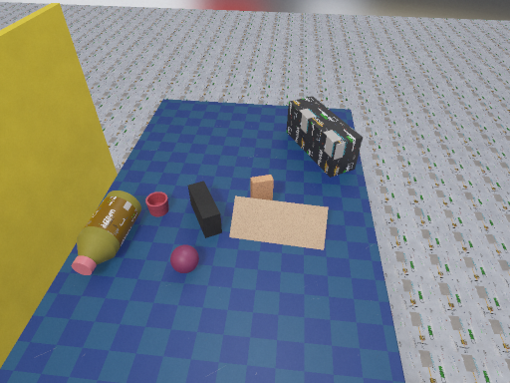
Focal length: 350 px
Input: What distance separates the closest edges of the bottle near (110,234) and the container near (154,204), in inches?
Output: 0.5
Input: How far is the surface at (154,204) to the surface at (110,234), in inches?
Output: 4.9
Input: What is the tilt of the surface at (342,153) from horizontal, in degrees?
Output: 90
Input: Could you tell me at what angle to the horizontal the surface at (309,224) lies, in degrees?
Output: 39
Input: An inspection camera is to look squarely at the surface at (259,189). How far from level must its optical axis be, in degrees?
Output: 0
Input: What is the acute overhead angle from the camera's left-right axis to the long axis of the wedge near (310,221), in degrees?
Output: 10
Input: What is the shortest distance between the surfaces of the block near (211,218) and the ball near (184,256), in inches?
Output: 1.6
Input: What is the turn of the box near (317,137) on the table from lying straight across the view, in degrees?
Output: 65
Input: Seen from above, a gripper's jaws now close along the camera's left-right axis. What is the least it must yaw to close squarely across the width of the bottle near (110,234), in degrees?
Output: 10
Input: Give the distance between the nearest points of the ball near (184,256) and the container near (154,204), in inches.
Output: 4.0
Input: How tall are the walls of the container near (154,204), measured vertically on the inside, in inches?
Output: 0.9
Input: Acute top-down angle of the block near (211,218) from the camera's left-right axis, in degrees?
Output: 66
